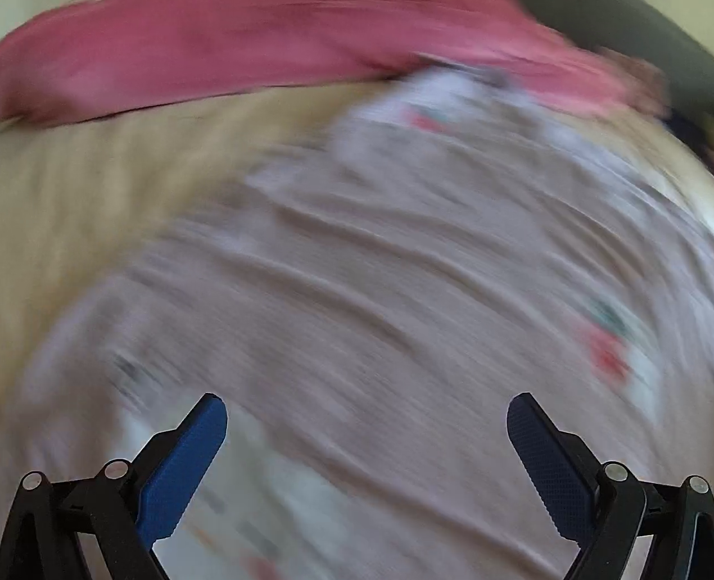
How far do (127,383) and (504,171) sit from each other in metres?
0.37

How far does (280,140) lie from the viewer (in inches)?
12.80

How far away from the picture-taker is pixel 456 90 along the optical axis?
0.47 meters

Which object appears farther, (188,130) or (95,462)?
(188,130)

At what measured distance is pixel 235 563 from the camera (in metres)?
0.11

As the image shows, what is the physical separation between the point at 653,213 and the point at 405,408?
1.371 feet

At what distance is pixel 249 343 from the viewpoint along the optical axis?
0.19m

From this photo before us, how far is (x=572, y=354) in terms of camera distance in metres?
0.20

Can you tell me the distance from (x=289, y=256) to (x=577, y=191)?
0.32 metres

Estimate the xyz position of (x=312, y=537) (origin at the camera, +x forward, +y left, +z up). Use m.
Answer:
(0.125, 0.021, -0.110)

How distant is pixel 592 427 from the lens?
0.561 ft

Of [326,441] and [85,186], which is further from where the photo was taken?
[85,186]

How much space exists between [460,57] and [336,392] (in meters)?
0.60

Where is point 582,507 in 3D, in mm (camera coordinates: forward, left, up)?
(54, -50, -48)

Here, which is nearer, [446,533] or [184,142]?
[446,533]

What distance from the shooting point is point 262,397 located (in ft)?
0.55

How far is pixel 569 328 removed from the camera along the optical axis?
8.41 inches

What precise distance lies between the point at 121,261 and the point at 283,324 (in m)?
0.14

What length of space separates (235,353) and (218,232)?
98 millimetres

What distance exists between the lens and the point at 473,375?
18.8cm

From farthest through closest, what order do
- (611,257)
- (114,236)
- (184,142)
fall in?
(184,142) → (611,257) → (114,236)

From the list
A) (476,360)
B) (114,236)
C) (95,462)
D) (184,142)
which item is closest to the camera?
(95,462)

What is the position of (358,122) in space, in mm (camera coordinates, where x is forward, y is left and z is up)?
(347, -1, 183)
